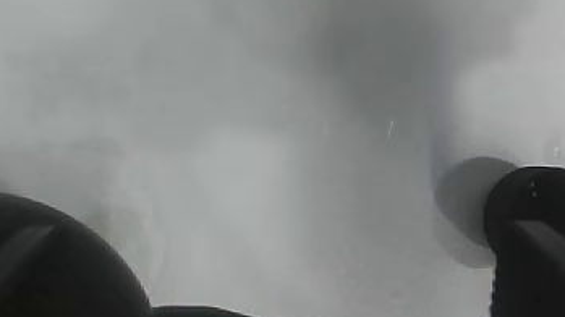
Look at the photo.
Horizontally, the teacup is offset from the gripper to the right.
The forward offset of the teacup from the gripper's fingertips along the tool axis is 0.223 m.
